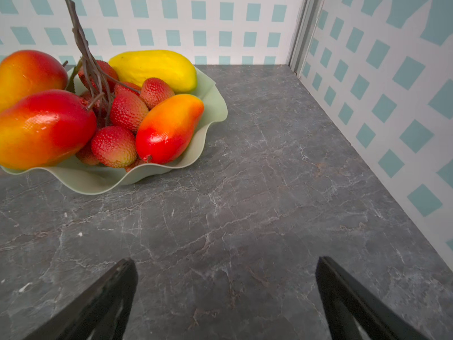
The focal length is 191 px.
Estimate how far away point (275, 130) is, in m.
0.30
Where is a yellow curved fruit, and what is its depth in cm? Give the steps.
Pixel: (153, 68)
Edges: (109, 61), (196, 76)
Apparent size = sqrt((196 - 109)^2 + (76 - 61)^2) = 88 px
Physical size: about 11.4 cm
Distance from the camera = focal length * physical size / apparent size = 191 * 11.4 / 88 = 24.7 cm
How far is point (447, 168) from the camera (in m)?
0.22
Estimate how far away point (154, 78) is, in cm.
21.9
